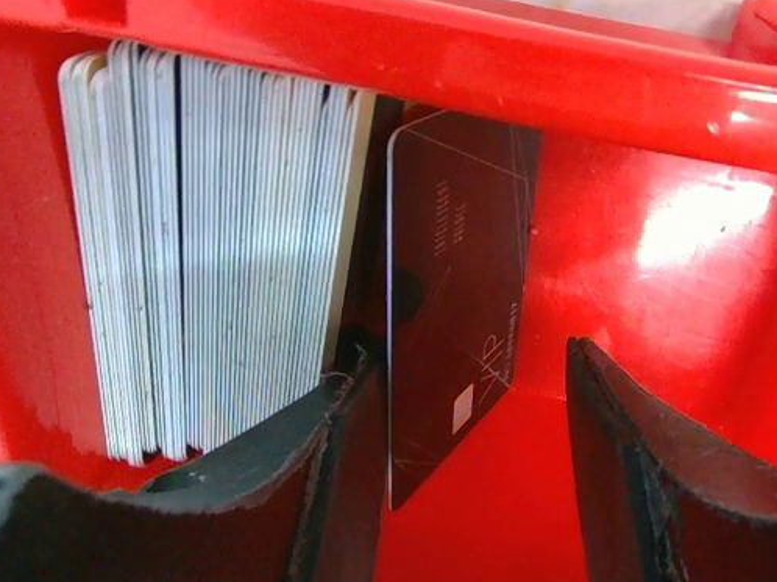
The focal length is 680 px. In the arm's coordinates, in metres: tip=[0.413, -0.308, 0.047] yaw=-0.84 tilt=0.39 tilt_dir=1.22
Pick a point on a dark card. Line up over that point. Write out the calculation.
Dark card: at (462, 159)
Going straight down, the gripper lands at: (480, 357)
Gap right in the picture ≈ -0.001 m
Gap up in the picture ≈ 0.050 m
Picture right, in the arm's axes = (cos(yaw), sin(yaw)) = (cos(-0.84), sin(-0.84)) = (0.667, -0.745)
Picture up, in the arm's axes = (-sin(yaw), cos(yaw)) = (0.745, 0.667)
Move = gap right × picture right + gap up × picture up = -0.001 × (0.667, -0.745) + 0.050 × (0.745, 0.667) = (0.037, 0.034) m
New position = tip + move = (0.413, -0.308) + (0.037, 0.034) = (0.450, -0.274) m
Distance to move = √(0.037² + 0.034²) = 0.050 m
Lined up already (within 0.02 m)? 0.050 ≥ 0.02, so no
